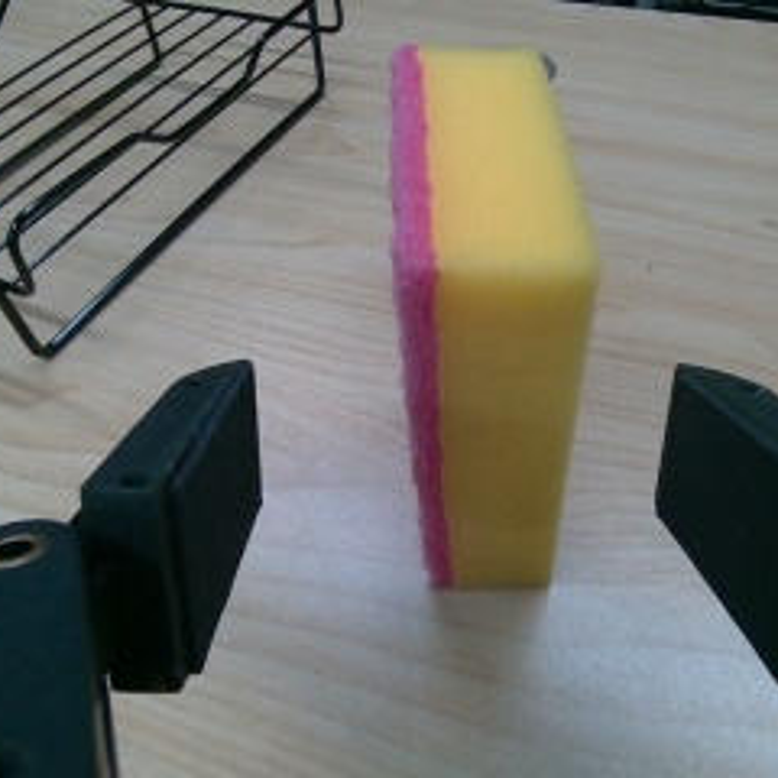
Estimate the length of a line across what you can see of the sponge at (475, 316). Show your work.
True span ~ 2.9 cm
Edges: (400, 316), (591, 316)
Apparent span = 591 - 400 = 191 px
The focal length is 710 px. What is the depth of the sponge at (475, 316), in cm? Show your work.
Depth = focal length * true span / apparent span = 710 * 2.9 / 191 = 10.8 cm
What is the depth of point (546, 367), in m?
0.115
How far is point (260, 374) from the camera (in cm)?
23.6
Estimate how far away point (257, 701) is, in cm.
16.9
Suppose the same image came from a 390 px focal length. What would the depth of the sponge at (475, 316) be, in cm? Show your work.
Depth = focal length * true span / apparent span = 390 * 2.9 / 191 = 5.9 cm
